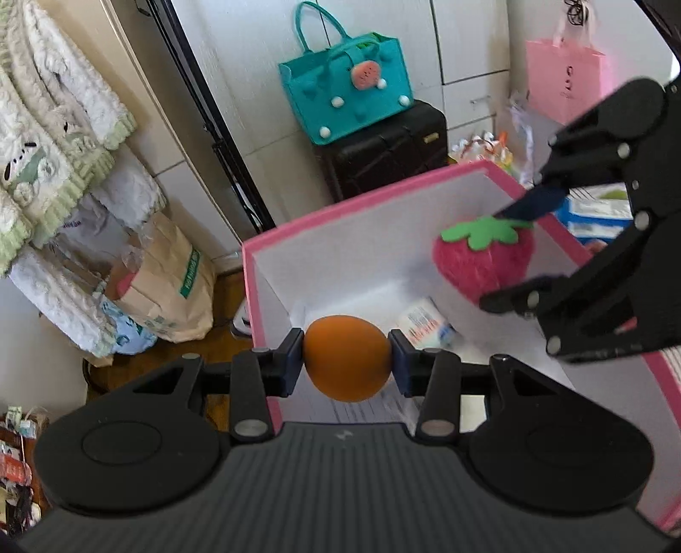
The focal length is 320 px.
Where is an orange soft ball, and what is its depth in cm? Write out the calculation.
Location: (346, 352)
Endpoints: (304, 358), (390, 358)
Apparent span = 390 − 304 = 86 px
Real span ≈ 3.8 cm
Distance from the camera = focal length × real span / apparent span = 320 × 3.8 / 86 = 14.1 cm
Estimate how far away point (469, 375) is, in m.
0.10
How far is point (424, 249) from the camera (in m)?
0.28
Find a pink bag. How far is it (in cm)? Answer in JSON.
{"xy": [568, 75], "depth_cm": 63.2}
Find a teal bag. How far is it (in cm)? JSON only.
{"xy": [341, 89], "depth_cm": 65.2}
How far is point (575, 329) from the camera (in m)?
0.10
